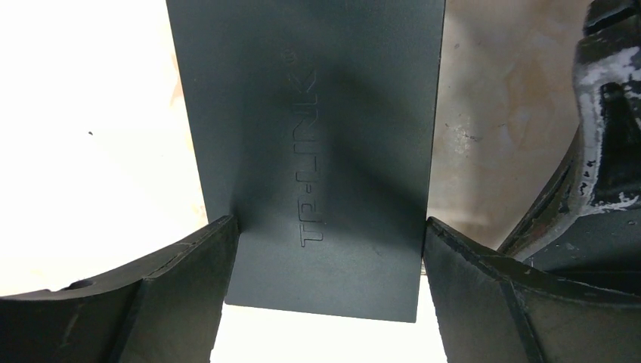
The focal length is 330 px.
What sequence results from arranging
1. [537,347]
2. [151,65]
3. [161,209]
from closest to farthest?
[537,347]
[151,65]
[161,209]

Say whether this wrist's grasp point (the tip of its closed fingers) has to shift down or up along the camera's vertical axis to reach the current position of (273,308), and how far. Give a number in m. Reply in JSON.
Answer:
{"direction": "down", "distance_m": 0.043}

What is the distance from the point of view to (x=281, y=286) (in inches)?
6.01

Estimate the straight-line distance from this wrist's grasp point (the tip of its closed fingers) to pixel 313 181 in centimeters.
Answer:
2.9

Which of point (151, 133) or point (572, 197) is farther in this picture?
point (151, 133)

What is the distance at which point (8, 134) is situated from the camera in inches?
7.26

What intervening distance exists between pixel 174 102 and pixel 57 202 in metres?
0.111

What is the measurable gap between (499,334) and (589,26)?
0.268 feet

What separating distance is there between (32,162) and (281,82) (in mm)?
176

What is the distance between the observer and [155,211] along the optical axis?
0.189m

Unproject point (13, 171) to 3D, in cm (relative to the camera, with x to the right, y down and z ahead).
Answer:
(-18.9, -0.6, 19.5)

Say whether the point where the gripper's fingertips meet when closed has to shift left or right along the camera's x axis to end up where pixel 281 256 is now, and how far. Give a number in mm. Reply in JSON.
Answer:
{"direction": "left", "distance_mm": 20}

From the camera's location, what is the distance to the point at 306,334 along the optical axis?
0.209m

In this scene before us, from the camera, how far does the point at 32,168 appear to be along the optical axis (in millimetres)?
191

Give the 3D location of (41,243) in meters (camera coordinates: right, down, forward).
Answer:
(-0.189, 0.042, 0.215)

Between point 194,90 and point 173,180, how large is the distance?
75 mm

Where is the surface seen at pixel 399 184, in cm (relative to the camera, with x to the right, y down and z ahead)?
(2.8, 0.1, 12.3)

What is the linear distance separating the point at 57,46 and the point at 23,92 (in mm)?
38

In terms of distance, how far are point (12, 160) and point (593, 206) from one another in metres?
0.277

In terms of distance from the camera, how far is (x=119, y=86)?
0.532 feet

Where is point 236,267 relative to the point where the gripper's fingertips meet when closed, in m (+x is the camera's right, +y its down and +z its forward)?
(-0.042, 0.021, 0.004)

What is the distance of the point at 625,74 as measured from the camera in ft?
0.200

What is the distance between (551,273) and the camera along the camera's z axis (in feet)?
0.382

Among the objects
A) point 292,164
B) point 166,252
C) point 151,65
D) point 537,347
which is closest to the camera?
point 537,347

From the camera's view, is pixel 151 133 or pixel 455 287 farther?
pixel 151 133

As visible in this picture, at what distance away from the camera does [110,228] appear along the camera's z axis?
20.0cm

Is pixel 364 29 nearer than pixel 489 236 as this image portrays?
Yes
